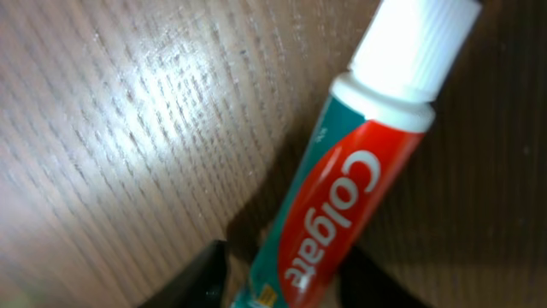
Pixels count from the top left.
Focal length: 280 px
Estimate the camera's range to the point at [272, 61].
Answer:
7.2 cm
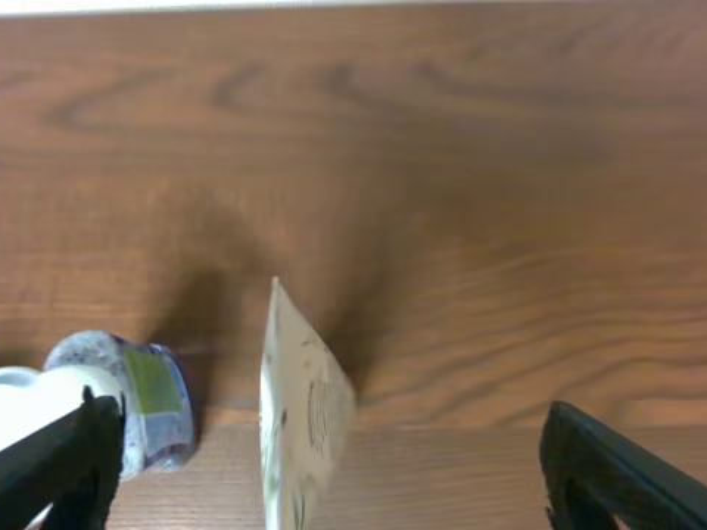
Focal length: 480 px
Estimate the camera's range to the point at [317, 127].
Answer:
38.2 cm
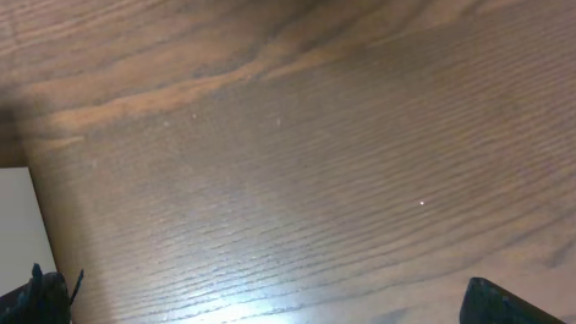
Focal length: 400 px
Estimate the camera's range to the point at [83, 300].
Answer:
28.7 cm
